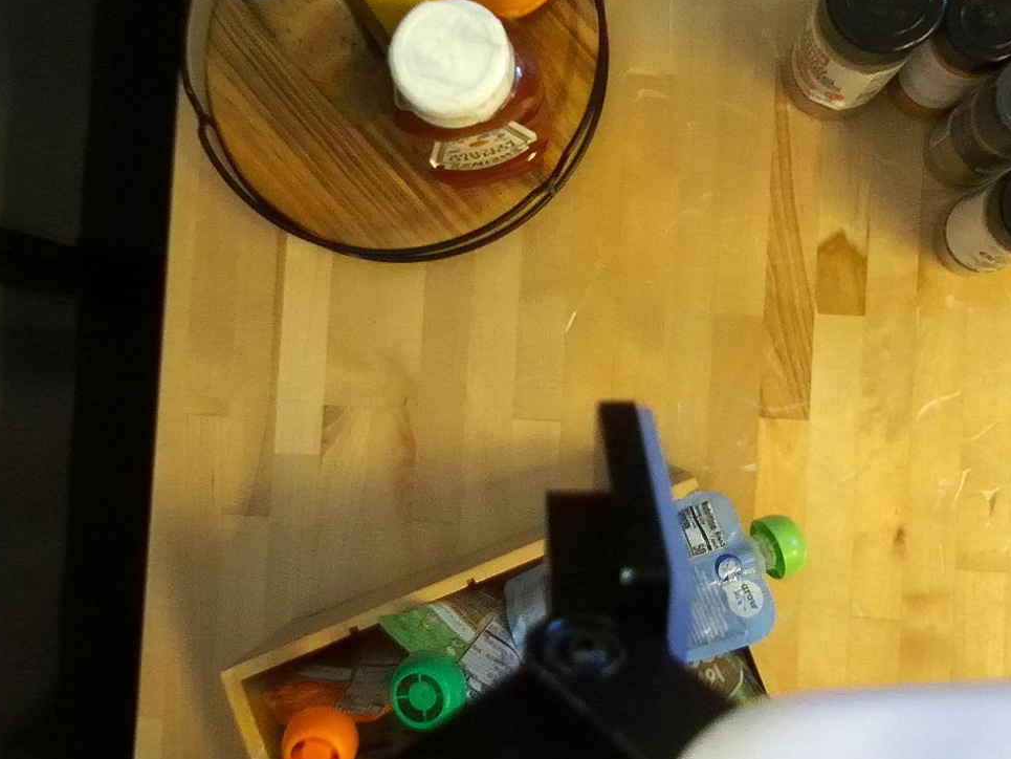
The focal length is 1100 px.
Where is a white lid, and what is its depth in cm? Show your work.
Position in the image: (451, 58)
Edges: (436, 0), (468, 126)
Size in pixels = sqrt((468 - 436)^2 + (126 - 0)^2) = 130 px
Real size: about 5.5 cm
Depth = focal length * real size / size in pixels = 1100 * 5.5 / 130 = 46.5 cm
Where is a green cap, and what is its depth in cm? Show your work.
Position in the image: (430, 687)
Edges: (398, 717), (454, 661)
Size in pixels = sqrt((454 - 398)^2 + (717 - 661)^2) = 79 px
Real size: about 3.3 cm
Depth = focal length * real size / size in pixels = 1100 * 3.3 / 79 = 45.9 cm
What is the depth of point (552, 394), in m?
0.641
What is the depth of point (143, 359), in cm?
94.1
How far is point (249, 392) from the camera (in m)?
0.657
